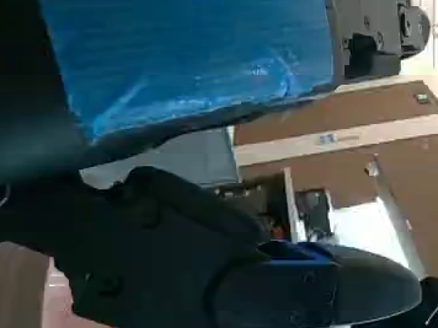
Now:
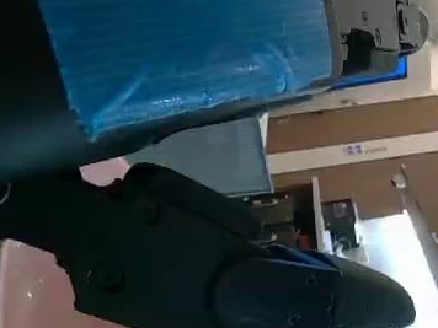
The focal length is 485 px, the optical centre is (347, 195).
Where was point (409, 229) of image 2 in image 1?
[383, 216]
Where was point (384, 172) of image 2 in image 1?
[357, 161]
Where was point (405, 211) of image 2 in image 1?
[378, 199]
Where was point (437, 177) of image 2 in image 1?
[409, 164]
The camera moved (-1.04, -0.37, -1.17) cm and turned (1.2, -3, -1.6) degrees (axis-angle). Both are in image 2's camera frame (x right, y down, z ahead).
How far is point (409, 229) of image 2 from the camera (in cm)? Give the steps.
In image 1: (383, 216)
Lens distortion: small
With the camera's turn undone = (383, 216) rotated by (-1.2, 3, 1.6) degrees = (408, 228)
Shift in x = 408 - 409 = -1 px, too small to triangulate
Depth by eye ~ 334.5 cm
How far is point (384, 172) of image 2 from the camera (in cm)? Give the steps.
In image 1: (357, 161)
Lens distortion: small
With the camera's turn undone = (357, 161) rotated by (-1.2, 3, 1.6) degrees = (383, 172)
Shift in x = 383 - 384 = -1 px, too small to triangulate
Depth by eye ~ 380.5 cm
